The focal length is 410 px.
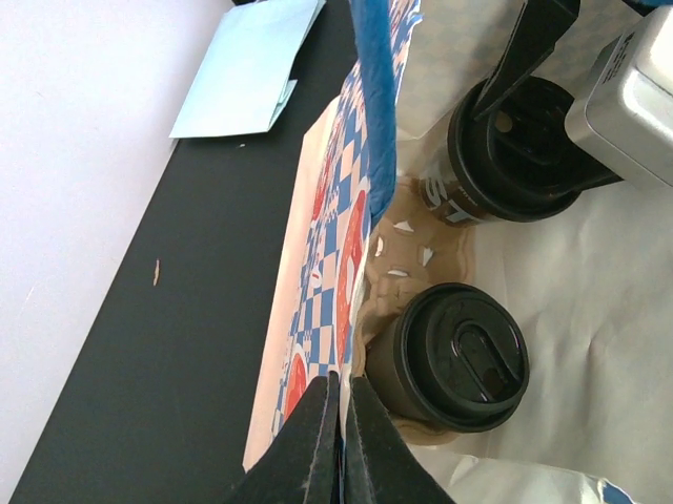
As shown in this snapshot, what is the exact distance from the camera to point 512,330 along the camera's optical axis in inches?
9.68

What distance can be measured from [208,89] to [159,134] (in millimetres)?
114

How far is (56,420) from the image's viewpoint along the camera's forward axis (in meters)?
0.552

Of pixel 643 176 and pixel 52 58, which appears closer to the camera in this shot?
pixel 643 176

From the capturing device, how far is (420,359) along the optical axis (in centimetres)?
23.4

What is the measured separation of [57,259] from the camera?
57.1 cm

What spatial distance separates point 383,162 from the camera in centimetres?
9.5

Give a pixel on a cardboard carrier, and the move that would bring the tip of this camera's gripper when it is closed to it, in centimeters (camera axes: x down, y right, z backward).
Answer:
(405, 242), offset (-4.4, 5.7, -25.4)

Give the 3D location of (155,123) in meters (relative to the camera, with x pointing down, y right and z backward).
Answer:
(-0.217, -0.301, -0.676)

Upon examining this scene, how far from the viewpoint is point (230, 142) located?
61.6cm

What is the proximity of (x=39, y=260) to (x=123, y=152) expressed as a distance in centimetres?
19.9

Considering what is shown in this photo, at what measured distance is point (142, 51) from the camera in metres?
0.643

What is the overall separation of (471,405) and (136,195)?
620mm

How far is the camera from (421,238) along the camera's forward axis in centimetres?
35.2

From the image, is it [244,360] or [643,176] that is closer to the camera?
[643,176]

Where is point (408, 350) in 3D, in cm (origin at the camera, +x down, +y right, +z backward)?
(5.7, 4.2, -24.6)

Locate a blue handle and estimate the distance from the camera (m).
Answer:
(373, 105), 0.087 m

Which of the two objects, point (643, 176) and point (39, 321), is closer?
point (643, 176)

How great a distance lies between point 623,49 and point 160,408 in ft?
1.705
